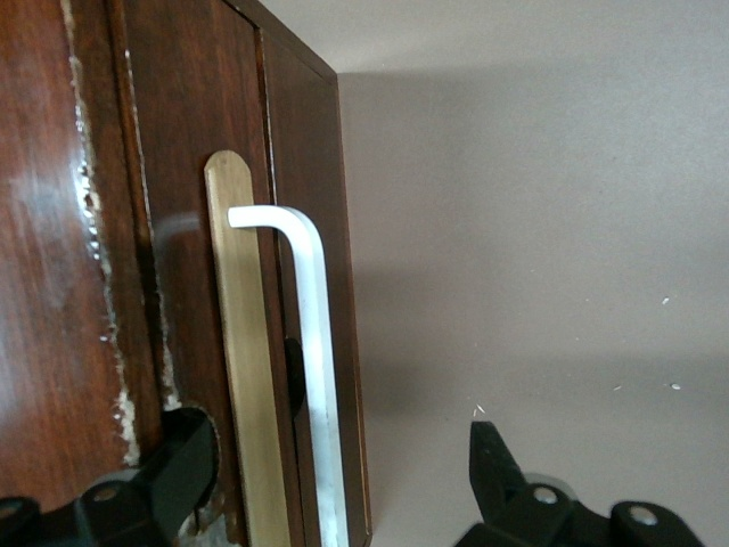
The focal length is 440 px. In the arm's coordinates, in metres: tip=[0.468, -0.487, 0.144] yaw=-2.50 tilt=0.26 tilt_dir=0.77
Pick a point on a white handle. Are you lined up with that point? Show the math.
White handle: at (319, 375)
Where the gripper would land: (340, 445)
Gap right in the picture ≈ -0.006 m
Gap up in the picture ≈ 0.027 m
Picture right, in the arm's axes = (cos(yaw), sin(yaw)) = (cos(-2.50), sin(-2.50)) = (-0.801, -0.598)
Picture up, in the arm's axes = (-sin(yaw), cos(yaw)) = (0.598, -0.801)
Move = gap right * picture right + gap up * picture up = -0.006 * (-0.801, -0.598) + 0.027 * (0.598, -0.801) = (0.021, -0.018) m
Goal = tip + move = (0.468, -0.487) + (0.021, -0.018) = (0.489, -0.505) m
Distance to move = sqrt(0.021^2 + (-0.018)^2) = 0.028 m
Lined up (within 0.02 m)? 0.028 >= 0.02, so no
